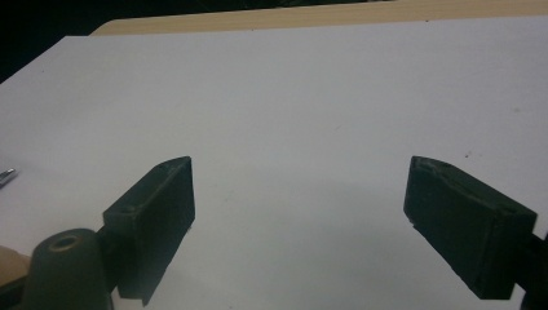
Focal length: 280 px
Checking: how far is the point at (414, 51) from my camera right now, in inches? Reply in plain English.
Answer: In camera coordinates, the point at (414, 51) has a depth of 10 in.
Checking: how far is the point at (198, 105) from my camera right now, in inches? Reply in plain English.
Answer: In camera coordinates, the point at (198, 105) has a depth of 11 in.
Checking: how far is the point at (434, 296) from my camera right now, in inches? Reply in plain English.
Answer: In camera coordinates, the point at (434, 296) has a depth of 5 in.
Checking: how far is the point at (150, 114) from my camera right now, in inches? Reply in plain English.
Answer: In camera coordinates, the point at (150, 114) has a depth of 12 in.
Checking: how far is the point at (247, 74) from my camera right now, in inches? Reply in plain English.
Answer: In camera coordinates, the point at (247, 74) has a depth of 12 in.
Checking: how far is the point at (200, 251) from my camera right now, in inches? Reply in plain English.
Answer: In camera coordinates, the point at (200, 251) has a depth of 7 in.
